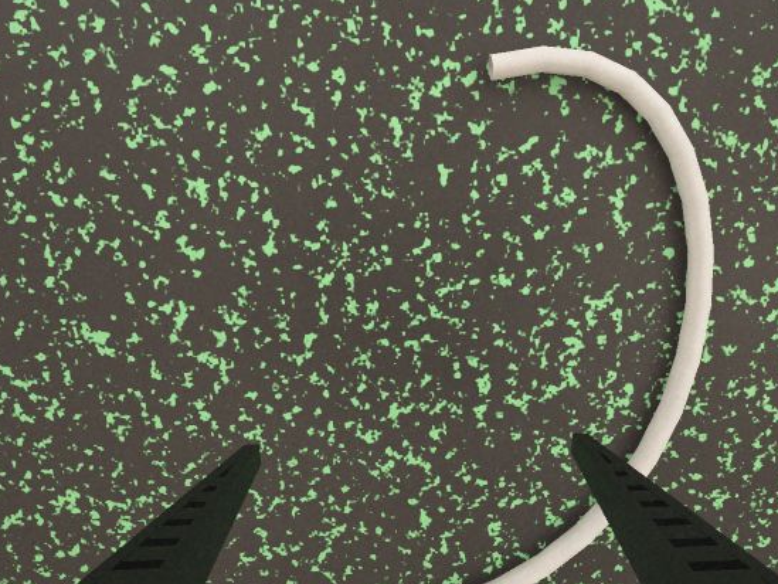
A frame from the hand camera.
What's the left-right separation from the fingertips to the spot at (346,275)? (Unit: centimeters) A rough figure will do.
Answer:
2 cm left
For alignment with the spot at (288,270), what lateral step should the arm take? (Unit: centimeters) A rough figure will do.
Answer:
4 cm left
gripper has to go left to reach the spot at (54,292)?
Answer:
yes
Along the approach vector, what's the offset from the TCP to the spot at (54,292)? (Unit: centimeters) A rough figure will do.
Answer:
3 cm
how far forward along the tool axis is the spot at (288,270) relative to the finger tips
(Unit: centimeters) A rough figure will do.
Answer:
3 cm
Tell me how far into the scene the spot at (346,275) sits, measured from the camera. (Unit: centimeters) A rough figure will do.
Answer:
14 cm
